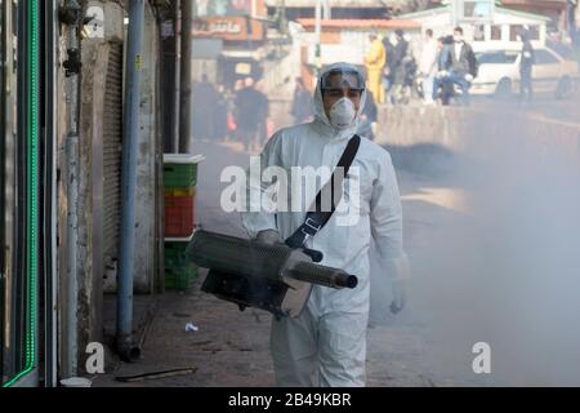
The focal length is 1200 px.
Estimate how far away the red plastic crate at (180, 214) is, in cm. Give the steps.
Edges: (181, 190), (181, 237)
Physical span: about 38.6 cm
Span in pixels = 237 - 190 = 47 px
Distance from the camera = focal length * physical span / span in pixels = 1200 * 38.6 / 47 = 985.5 cm
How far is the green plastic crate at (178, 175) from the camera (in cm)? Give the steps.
Edges: (163, 176), (197, 176)
Physical span: about 27.6 cm
Span in pixels = 197 - 163 = 34 px
Distance from the camera = focal length * physical span / span in pixels = 1200 * 27.6 / 34 = 974.1 cm
